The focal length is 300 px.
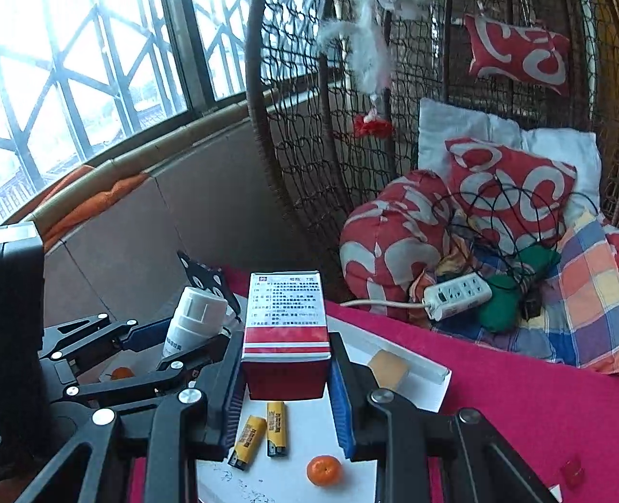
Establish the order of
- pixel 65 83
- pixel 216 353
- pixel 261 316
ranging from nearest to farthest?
pixel 261 316 < pixel 216 353 < pixel 65 83

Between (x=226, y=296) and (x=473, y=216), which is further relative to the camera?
(x=473, y=216)

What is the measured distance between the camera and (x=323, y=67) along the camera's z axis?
0.53 m

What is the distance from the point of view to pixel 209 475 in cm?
28.4

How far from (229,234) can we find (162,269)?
0.18 m

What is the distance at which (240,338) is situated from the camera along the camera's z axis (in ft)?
0.36

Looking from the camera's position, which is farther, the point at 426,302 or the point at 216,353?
the point at 426,302

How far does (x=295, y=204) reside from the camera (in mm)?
507

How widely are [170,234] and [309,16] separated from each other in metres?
0.50

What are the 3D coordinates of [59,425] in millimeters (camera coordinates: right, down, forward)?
(-102, 73, 74)

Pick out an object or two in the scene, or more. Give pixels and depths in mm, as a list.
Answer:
- small orange mandarin [324,470]: 266 mm

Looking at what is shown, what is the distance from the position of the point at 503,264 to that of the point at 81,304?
852 millimetres

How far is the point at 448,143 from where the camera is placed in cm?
66.7

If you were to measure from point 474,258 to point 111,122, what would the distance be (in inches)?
34.98

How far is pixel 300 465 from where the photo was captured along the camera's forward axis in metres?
0.29

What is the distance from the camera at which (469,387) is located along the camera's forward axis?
34.2cm

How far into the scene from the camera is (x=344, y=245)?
522mm

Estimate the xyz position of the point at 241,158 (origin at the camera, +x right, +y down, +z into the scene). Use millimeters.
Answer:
(-150, -209, 629)
